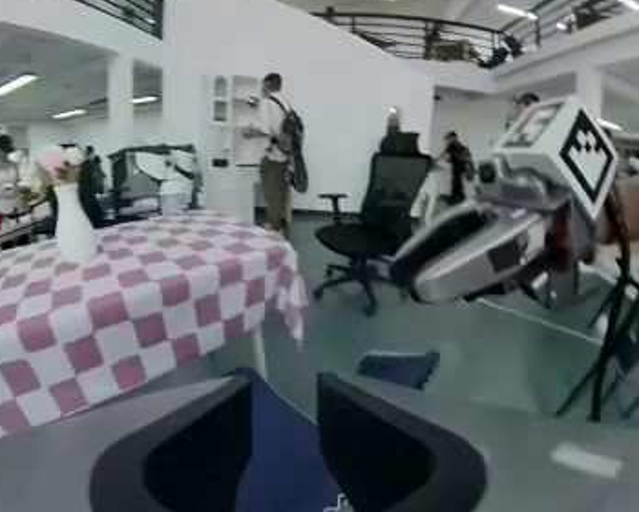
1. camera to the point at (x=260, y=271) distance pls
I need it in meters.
Approximately 0.7 m
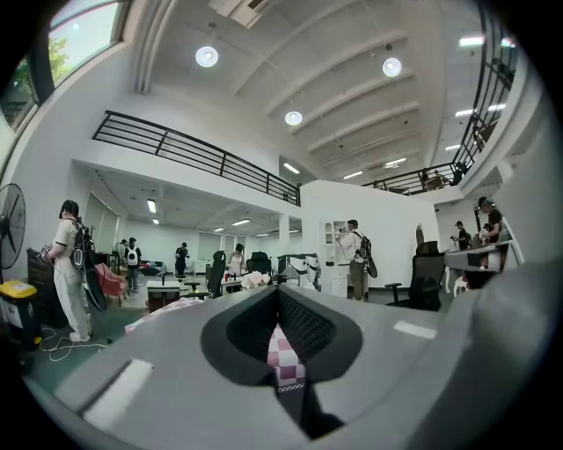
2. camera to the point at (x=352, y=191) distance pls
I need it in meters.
Approximately 3.5 m
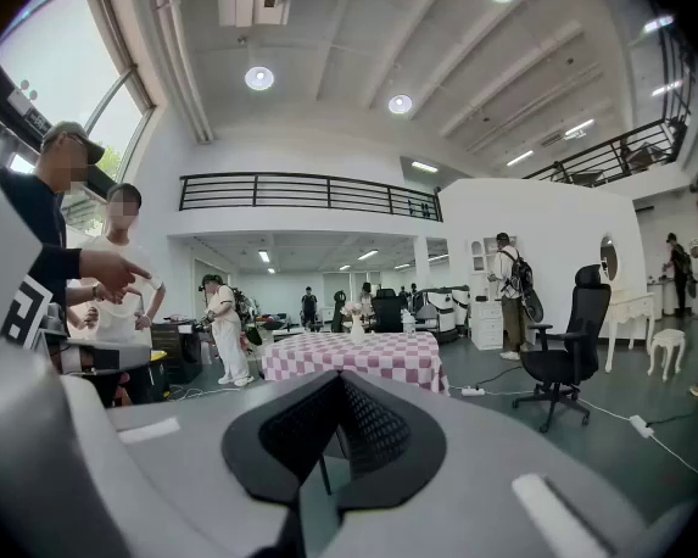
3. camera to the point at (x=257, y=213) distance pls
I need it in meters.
Approximately 3.1 m
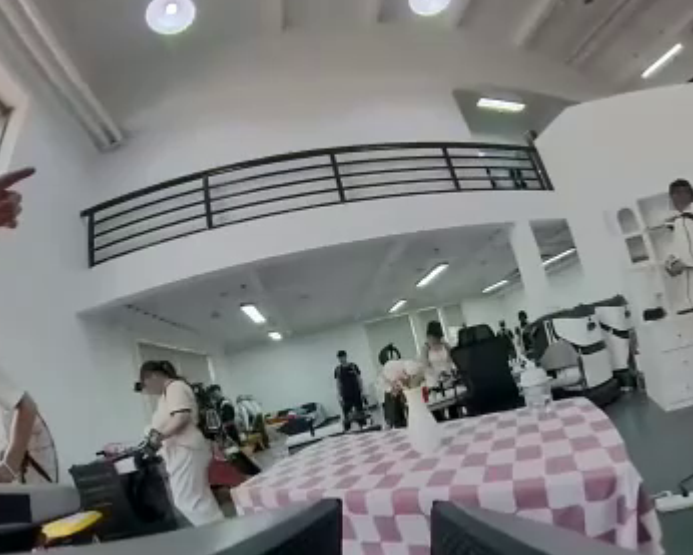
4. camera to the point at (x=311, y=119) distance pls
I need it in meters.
Approximately 4.0 m
